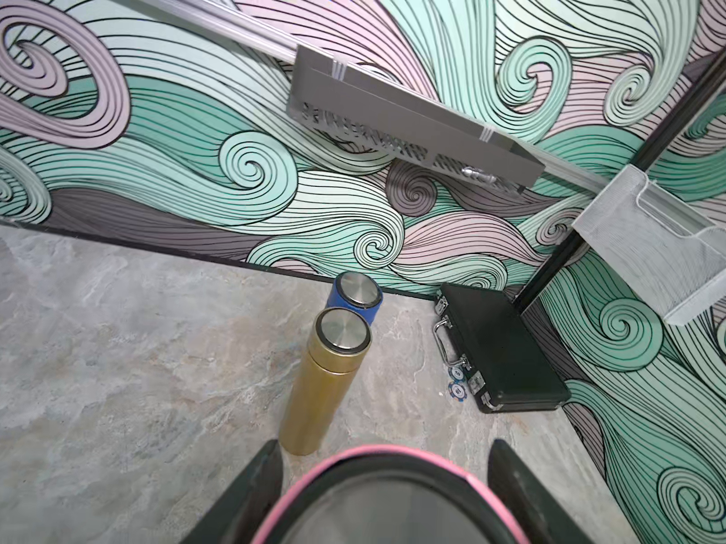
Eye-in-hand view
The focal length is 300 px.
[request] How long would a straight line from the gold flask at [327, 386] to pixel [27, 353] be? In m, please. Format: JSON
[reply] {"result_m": 0.411}
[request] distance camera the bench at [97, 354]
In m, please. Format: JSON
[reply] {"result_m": 0.454}
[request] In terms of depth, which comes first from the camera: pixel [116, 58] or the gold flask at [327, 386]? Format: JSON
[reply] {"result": "gold flask at [327, 386]"}
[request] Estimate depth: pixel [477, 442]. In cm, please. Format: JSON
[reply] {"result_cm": 52.7}
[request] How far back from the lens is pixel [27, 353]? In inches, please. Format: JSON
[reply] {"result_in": 16.9}
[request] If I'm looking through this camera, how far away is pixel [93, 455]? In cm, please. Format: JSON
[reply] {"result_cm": 37.1}
